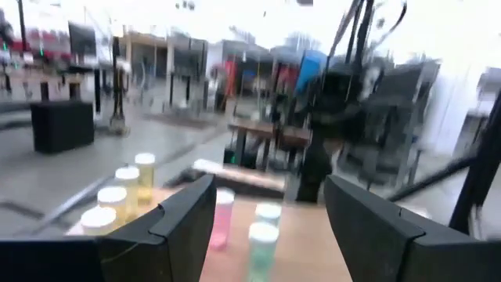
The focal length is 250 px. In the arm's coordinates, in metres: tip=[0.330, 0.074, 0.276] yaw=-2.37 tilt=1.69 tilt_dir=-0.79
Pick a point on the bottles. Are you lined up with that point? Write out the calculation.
Bottles: at (262, 234)
Where the gripper would land if lowered straight down: below the image
Gap right in the image ≈ 0.010 m
Gap up in the image ≈ 0.095 m
Image right, in the arm's axes = (cos(yaw), sin(yaw)) = (cos(-2.37), sin(-2.37)) = (-0.717, -0.697)
Image up, in the arm's axes = (-sin(yaw), cos(yaw)) = (0.697, -0.717)
Move = gap right × image right + gap up × image up = 0.010 × (-0.717, -0.697) + 0.095 × (0.697, -0.717) = (0.059, -0.075) m
New position = tip + move = (0.330, 0.074) + (0.059, -0.075) = (0.389, -0.001) m
Length of the move = √(0.059² + (-0.075)²) = 0.095 m
Lined up (within 0.02 m)? 0.095 ≥ 0.02, so no
